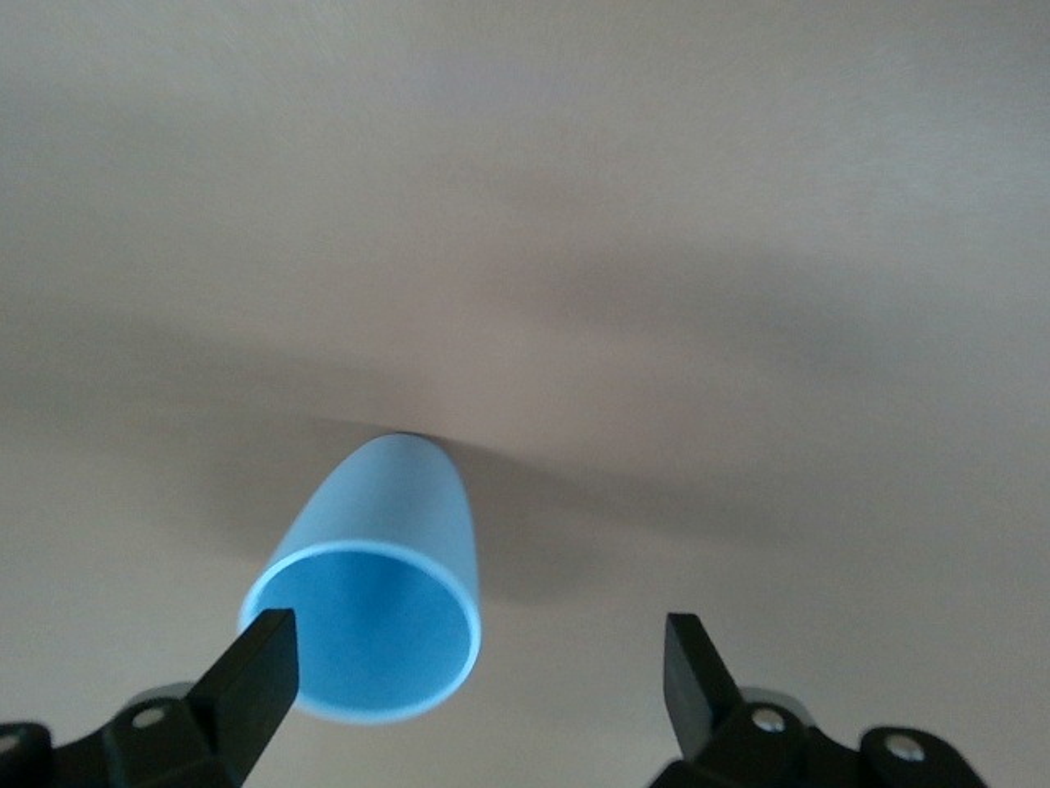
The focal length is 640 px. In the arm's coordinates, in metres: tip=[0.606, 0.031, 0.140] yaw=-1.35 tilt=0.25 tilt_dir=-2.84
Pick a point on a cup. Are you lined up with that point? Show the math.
Cup: pixel (373, 567)
Going straight down, the gripper lands at: (495, 418)
Gap right in the image ≈ -0.056 m
Gap up in the image ≈ -0.059 m
Image right, in the arm's axes = (cos(yaw), sin(yaw)) = (cos(-1.35), sin(-1.35)) = (0.219, -0.976)
Image up, in the arm's axes = (-sin(yaw), cos(yaw)) = (0.976, 0.219)
Move = gap right · image right + gap up · image up = -0.056 · (0.219, -0.976) + (-0.059) · (0.976, 0.219) = (-0.070, 0.042) m
Goal = tip + move = (0.606, 0.031) + (-0.070, 0.042) = (0.536, 0.073) m
Length of the move = √((-0.070)² + 0.042²) = 0.082 m
Lined up (within 0.02 m)? 0.082 ≥ 0.02, so no
